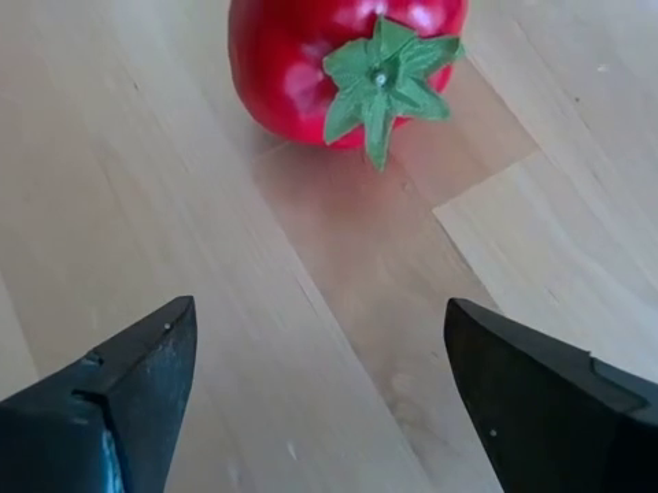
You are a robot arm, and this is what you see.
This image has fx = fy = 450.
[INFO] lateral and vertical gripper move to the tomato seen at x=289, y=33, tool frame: left by 0.9 centimeters, then up by 6.7 centimeters
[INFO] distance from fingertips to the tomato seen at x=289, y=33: 7.7 centimeters
